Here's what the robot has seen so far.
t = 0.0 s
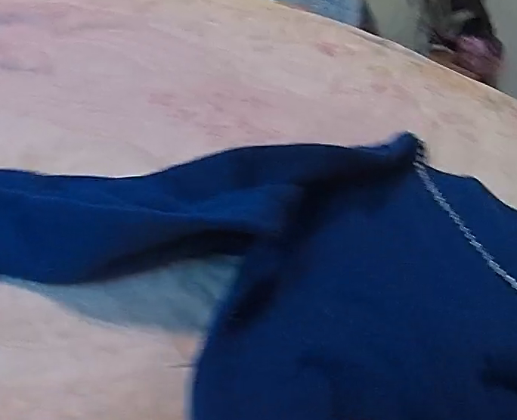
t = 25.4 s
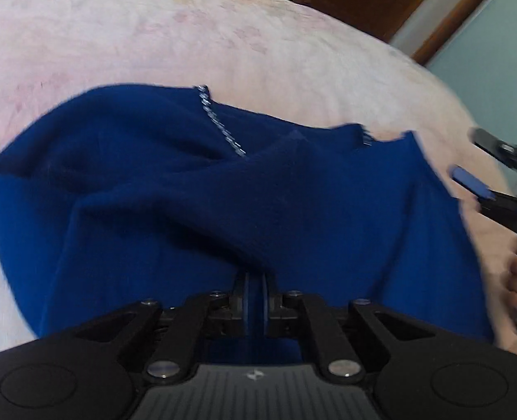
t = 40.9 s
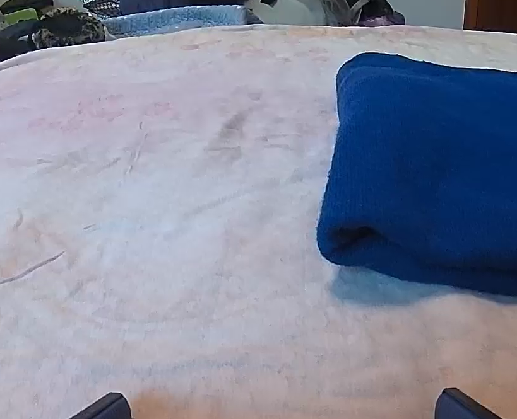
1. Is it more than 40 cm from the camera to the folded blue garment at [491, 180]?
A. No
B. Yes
A
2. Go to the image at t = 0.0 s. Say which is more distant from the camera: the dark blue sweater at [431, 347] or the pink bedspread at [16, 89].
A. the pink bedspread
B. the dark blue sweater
A
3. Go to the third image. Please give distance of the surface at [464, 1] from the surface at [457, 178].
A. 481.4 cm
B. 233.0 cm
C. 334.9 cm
B
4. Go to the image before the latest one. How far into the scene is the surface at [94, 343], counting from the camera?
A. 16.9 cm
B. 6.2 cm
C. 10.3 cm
B
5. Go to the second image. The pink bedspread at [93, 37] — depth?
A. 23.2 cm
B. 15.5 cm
A
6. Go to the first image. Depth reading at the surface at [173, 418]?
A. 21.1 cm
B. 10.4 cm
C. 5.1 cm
A
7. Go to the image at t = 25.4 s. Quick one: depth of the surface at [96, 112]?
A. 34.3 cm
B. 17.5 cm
B
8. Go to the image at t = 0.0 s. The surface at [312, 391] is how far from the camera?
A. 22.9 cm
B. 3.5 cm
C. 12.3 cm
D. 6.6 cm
A
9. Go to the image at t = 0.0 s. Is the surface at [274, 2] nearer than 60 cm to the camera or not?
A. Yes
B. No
B
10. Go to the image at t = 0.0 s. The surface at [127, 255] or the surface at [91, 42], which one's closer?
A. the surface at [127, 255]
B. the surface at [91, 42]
A
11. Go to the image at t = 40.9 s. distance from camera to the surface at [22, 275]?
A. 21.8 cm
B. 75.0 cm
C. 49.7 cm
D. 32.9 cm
A
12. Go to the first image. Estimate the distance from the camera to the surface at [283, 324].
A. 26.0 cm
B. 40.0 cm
A
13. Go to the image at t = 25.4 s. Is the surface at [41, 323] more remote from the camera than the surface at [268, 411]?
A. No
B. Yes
B
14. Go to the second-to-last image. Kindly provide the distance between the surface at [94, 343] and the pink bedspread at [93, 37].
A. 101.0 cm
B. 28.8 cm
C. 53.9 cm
B
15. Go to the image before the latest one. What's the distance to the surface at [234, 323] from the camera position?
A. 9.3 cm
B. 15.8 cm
A
